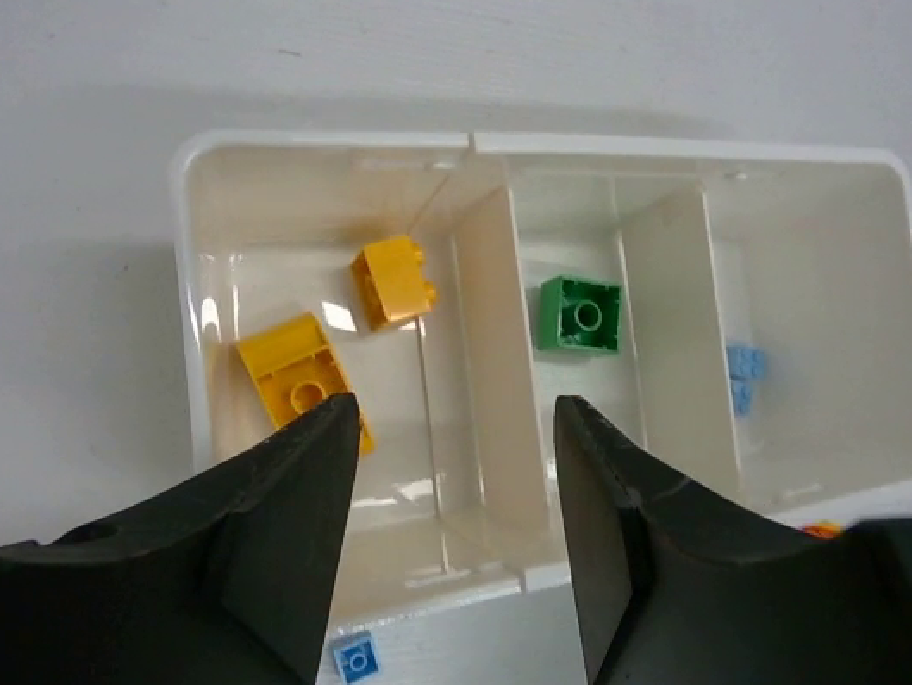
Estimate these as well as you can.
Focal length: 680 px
Query: In a NumPy image array indexed as img[row, col] with row 0 at the top, is the row index of the small green square brick at (x=578, y=309) larger than that of the blue brick at (x=356, y=653)?
A: yes
B: no
Result: B
Query: Suppose the small green square brick at (x=578, y=309) stays put and the blue brick at (x=356, y=653) is blown away from it. Would the blue brick at (x=356, y=653) drift to the right in the photo?
A: no
B: yes
Result: A
Query: If a robot correctly reported which side of the small green square brick at (x=578, y=309) the blue brick at (x=356, y=653) is on, what did it report, left or right?
A: right
B: left
Result: B
Query: In a NumPy image array indexed as img[row, col] with row 0 at the top, is the row index of the small green square brick at (x=578, y=309) larger than that of the blue brick at (x=356, y=653)?
A: no
B: yes
Result: A
